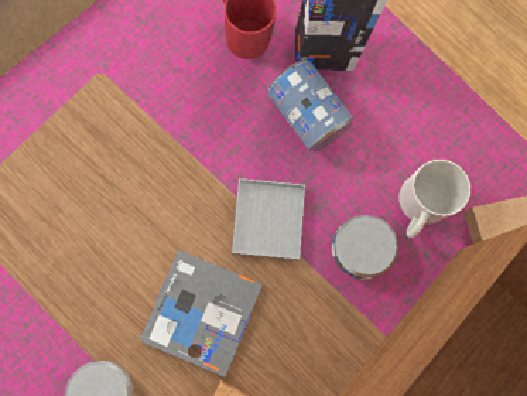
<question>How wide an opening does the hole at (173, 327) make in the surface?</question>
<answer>approximately 2.0cm</answer>
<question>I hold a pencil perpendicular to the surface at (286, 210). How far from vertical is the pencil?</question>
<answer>approximately 0°</answer>
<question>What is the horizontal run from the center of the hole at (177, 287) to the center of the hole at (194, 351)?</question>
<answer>approximately 8.8cm</answer>
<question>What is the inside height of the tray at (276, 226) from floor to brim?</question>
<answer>approximately 1.4cm</answer>
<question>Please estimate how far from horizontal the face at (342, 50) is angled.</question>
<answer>approximately 90°</answer>
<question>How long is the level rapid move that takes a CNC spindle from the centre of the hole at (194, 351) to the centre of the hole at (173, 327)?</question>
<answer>approximately 4.2cm</answer>
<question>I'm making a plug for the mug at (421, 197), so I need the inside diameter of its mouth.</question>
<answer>approximately 7.2cm</answer>
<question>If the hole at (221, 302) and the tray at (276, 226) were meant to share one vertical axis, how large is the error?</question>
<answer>approximately 13.2cm</answer>
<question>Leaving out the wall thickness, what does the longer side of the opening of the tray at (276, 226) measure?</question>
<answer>approximately 10.1cm</answer>
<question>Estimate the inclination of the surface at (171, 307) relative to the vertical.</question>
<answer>approximately 90°</answer>
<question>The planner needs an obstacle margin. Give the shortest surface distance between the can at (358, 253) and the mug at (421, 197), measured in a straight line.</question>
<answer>approximately 1.5cm</answer>
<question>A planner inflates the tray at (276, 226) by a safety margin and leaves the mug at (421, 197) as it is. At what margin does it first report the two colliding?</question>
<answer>approximately 13.6cm</answer>
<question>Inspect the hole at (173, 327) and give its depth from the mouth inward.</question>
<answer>approximately 0.6cm</answer>
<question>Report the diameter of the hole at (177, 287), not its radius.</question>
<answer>approximately 1.8cm</answer>
